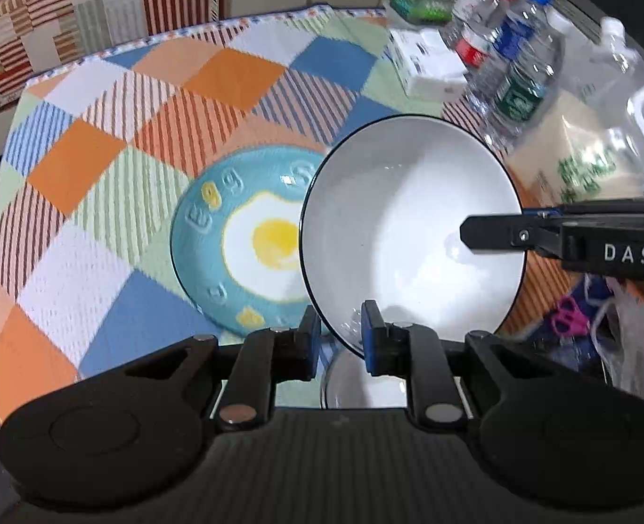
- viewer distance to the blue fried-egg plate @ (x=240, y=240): 12.9 inches
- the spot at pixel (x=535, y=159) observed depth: 14.8 inches
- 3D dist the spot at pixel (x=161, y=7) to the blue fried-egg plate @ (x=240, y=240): 47.1 inches
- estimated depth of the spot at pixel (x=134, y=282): 12.8 inches
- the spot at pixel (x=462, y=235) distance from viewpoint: 6.8 inches
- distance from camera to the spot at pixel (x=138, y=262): 13.2 inches
